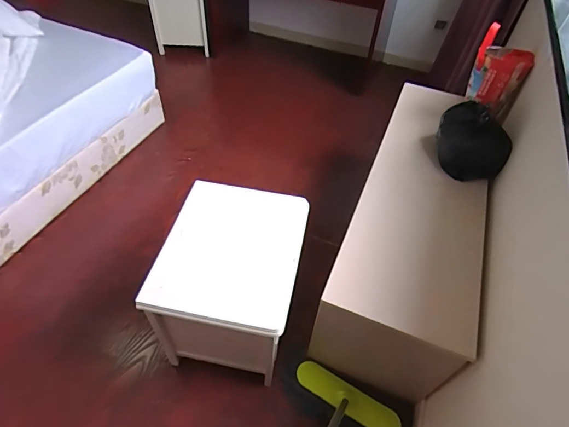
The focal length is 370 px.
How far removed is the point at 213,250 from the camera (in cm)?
109.0

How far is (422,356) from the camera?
3.347 ft

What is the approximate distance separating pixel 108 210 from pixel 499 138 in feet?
5.57

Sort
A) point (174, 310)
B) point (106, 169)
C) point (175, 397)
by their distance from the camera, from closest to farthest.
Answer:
point (174, 310) → point (175, 397) → point (106, 169)

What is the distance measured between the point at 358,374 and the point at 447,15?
209.4cm

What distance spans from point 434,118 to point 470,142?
0.29 metres

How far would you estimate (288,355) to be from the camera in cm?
155.4

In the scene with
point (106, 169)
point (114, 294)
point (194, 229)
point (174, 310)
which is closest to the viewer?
point (174, 310)

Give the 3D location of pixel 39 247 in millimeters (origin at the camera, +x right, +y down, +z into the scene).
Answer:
(-1069, 149, 1626)

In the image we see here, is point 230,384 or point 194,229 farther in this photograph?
point 230,384

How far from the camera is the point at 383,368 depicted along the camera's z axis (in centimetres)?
113.2

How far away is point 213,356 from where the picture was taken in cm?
123.4

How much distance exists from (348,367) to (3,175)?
143.0 cm

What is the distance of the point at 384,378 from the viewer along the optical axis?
46.58 inches

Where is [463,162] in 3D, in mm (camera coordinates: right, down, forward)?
(625, -179, 1306)

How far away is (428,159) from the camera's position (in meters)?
1.43

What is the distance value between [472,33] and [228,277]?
5.780ft

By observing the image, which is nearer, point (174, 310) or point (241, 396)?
point (174, 310)

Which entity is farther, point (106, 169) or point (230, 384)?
point (106, 169)

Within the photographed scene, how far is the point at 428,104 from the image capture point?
1.52 metres

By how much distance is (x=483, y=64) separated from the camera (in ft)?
4.36

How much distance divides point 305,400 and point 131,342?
68.0 cm

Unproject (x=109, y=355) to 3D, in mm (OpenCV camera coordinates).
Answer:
(-660, 536, 1408)
